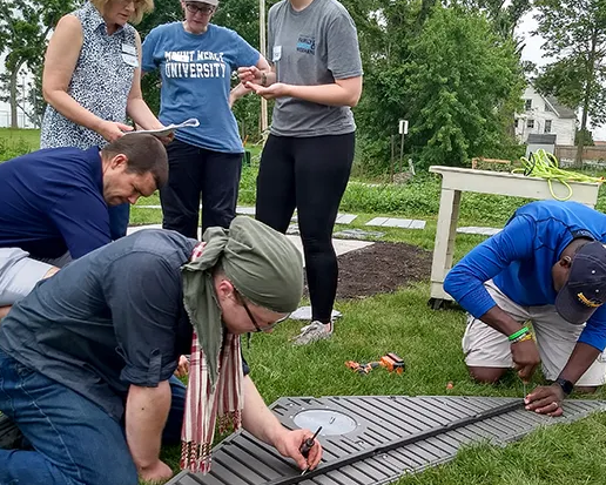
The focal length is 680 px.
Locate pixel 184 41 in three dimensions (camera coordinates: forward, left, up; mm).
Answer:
(3674, 604, 1033)

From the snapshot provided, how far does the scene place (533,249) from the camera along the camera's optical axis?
9.64ft

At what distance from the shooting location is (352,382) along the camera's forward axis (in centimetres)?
297

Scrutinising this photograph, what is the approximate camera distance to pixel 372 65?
25775mm

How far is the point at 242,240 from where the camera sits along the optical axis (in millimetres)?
1749

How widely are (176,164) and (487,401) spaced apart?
1.97 metres

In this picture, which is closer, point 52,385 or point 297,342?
point 52,385

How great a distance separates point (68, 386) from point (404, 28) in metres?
26.2

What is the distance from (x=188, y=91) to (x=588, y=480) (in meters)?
2.65

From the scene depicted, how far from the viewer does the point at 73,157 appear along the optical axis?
2.63 metres

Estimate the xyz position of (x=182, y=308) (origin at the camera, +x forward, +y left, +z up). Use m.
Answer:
(1.91, 0.33, -0.18)

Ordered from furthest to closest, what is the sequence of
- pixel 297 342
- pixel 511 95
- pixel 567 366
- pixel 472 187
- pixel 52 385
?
pixel 511 95 → pixel 472 187 → pixel 297 342 → pixel 567 366 → pixel 52 385

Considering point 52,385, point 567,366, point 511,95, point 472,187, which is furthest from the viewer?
point 511,95

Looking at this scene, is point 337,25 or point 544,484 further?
point 337,25

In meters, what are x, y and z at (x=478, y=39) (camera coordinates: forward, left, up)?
(23.55, -6.03, 6.95)

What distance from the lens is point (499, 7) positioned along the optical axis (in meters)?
37.5

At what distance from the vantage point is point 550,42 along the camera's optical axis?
1384 inches

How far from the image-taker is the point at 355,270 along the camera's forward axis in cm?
544

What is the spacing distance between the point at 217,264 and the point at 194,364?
30 centimetres

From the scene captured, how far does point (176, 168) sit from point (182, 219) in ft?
0.88

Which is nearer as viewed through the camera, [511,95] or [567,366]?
[567,366]

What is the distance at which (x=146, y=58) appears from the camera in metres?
3.73

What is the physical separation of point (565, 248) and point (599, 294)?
30 centimetres
